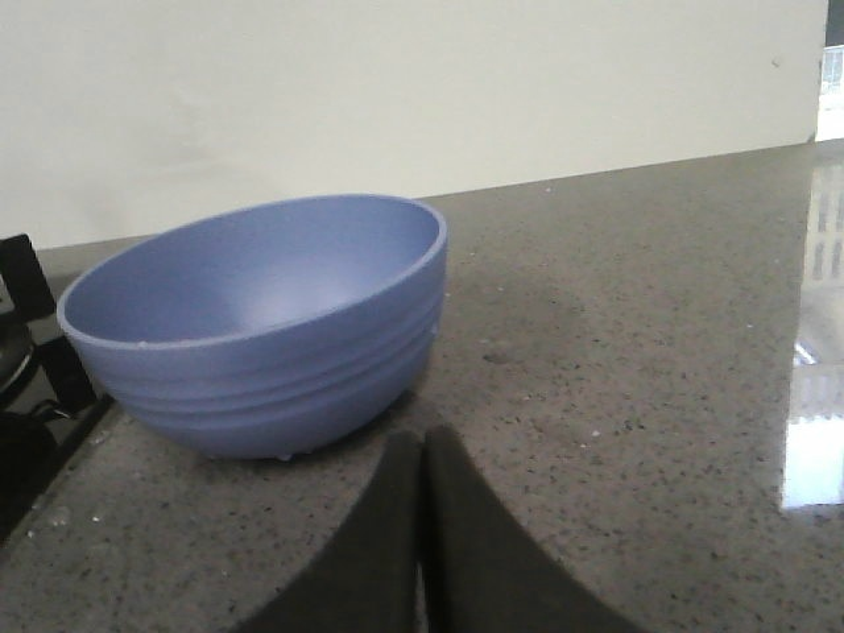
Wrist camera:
Any idea how wide the blue bowl near x=271, y=309 is?
approximately 12.1 centimeters
What distance separates the blue bowl near x=271, y=309 from the camera?
approximately 32.9 centimeters
